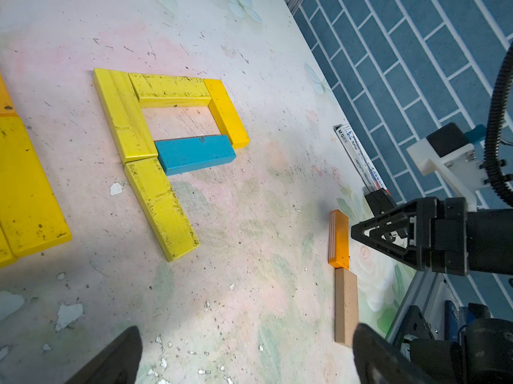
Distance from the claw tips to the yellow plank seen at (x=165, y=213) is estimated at 12.7 cm.
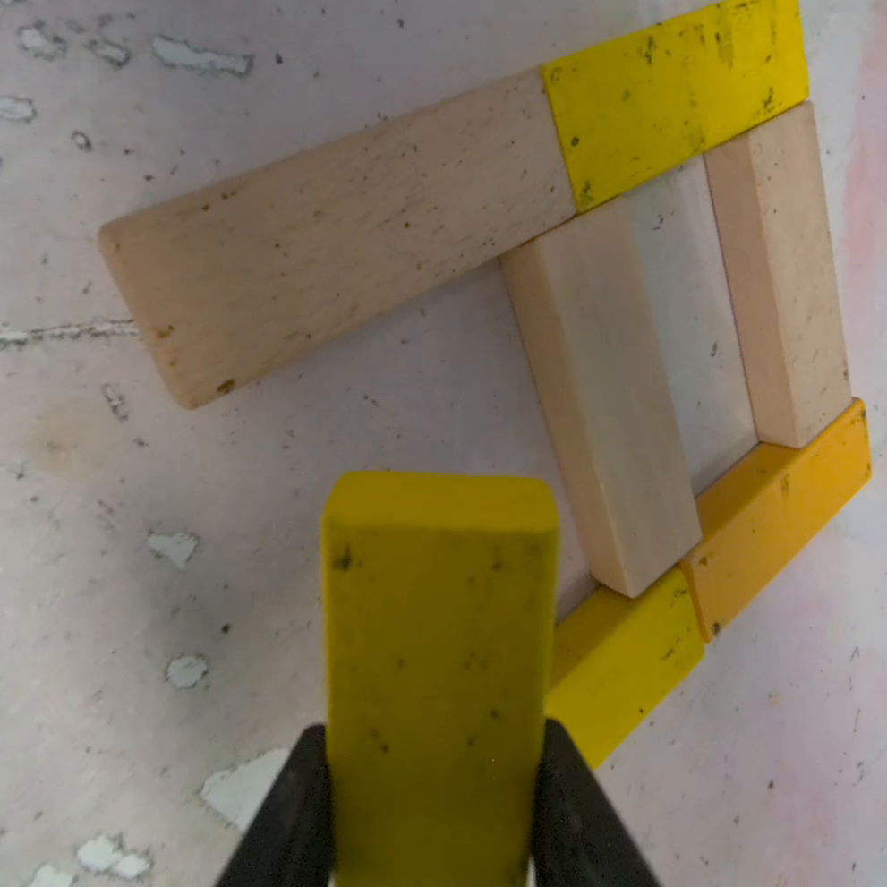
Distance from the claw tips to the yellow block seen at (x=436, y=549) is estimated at 3.9 cm.
